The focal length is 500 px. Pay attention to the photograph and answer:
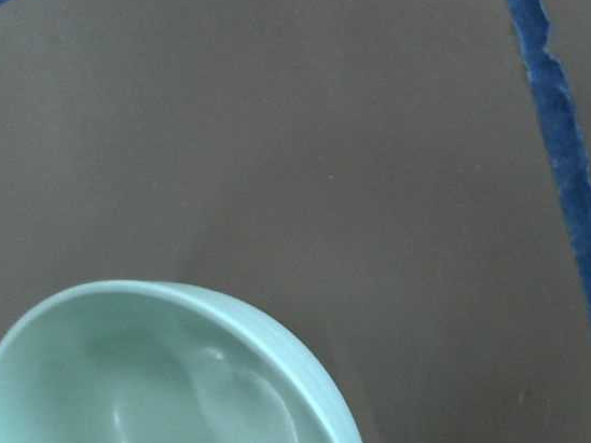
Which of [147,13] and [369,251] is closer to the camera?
[369,251]

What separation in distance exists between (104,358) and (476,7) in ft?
0.57

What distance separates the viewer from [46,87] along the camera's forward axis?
0.22 metres

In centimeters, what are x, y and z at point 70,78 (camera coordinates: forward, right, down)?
(21.1, -9.6, -6.1)

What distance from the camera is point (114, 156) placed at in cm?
20.6

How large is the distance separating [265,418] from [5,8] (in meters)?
0.21

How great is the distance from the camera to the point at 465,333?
0.16 metres

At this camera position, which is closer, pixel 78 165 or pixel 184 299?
pixel 184 299

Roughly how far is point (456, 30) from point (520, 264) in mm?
76

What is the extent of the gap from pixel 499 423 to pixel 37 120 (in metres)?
0.22

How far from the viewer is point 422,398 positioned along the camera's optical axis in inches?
6.57

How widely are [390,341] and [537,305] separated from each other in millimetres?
47

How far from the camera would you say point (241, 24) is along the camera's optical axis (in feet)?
0.59

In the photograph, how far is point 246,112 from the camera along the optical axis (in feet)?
0.60

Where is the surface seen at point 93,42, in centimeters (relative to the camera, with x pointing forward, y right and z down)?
(20.6, -8.4, -7.4)

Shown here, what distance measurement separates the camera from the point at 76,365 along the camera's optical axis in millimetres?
177

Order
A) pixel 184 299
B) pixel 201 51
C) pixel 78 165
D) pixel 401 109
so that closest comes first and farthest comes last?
1. pixel 184 299
2. pixel 401 109
3. pixel 201 51
4. pixel 78 165

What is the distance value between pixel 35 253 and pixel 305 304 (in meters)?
0.13

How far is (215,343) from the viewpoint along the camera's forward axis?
180 millimetres

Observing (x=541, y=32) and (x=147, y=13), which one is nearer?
(x=541, y=32)

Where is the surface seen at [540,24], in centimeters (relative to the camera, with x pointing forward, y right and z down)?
(14.5, 7.3, -5.9)

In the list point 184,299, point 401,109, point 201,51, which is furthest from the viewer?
point 201,51

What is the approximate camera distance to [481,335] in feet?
0.52
